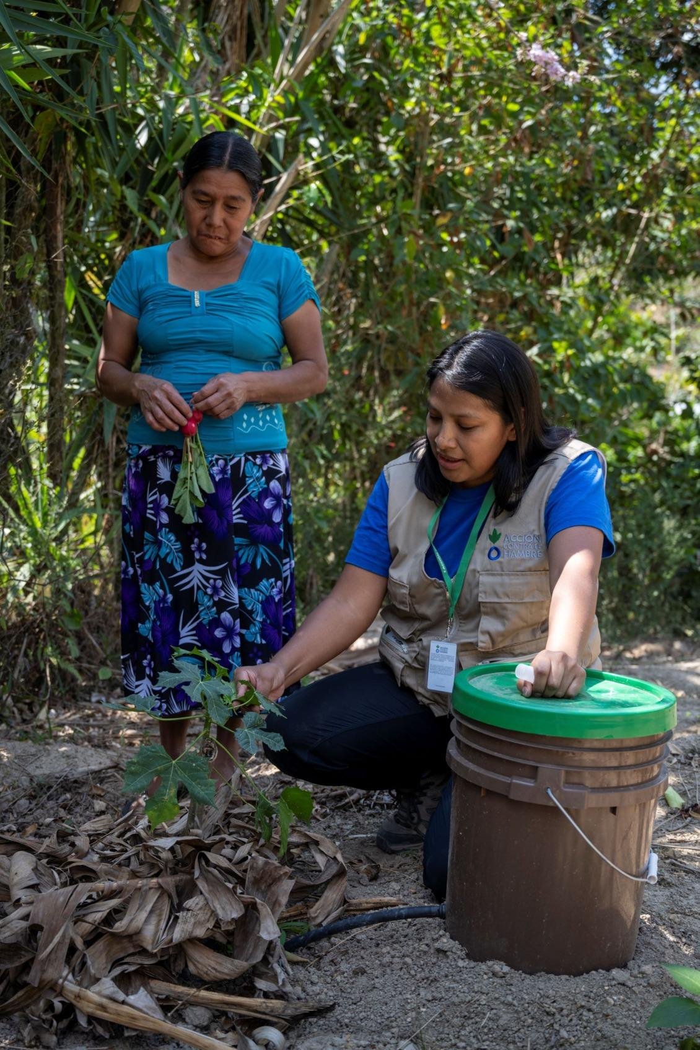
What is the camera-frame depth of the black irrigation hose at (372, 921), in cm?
211.1
